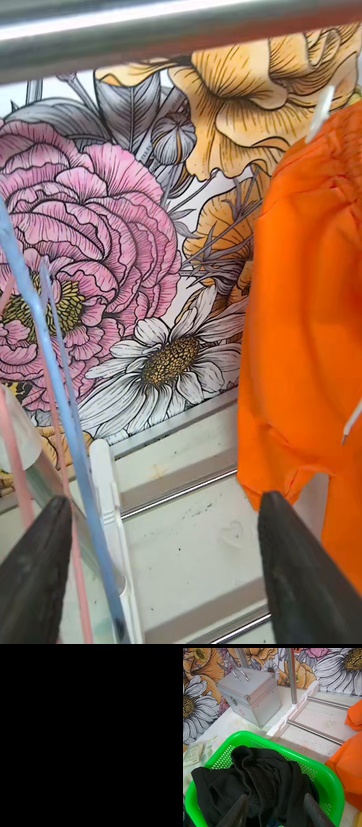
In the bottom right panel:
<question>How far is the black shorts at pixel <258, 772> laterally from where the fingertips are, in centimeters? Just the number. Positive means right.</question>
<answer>-4.2</answer>
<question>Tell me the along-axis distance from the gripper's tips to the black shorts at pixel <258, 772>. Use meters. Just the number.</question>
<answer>0.123</answer>
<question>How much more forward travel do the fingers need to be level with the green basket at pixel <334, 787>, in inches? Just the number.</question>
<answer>3.6</answer>
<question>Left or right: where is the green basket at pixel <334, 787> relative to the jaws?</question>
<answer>right</answer>
